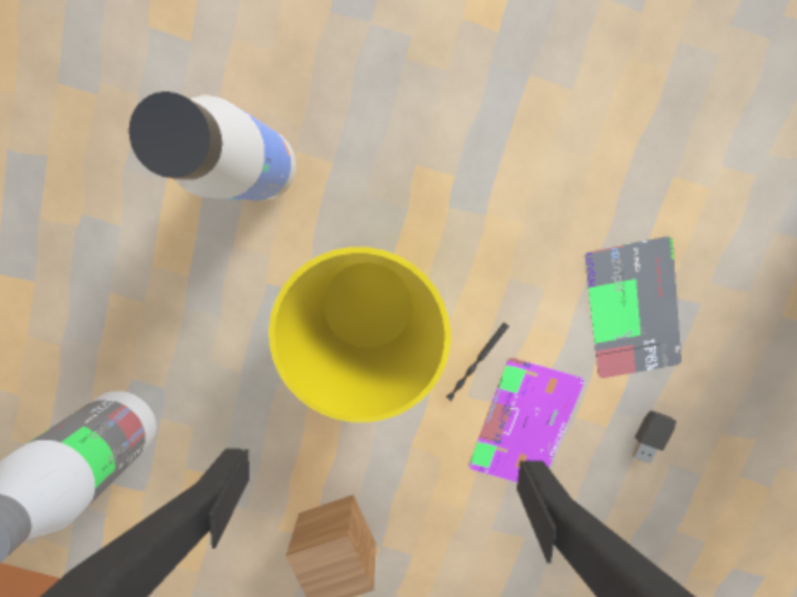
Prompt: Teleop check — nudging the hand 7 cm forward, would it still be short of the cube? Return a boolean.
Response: True

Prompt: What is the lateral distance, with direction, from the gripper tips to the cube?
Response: Left 3.4 cm

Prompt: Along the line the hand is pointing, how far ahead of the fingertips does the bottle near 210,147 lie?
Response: 6.3 cm

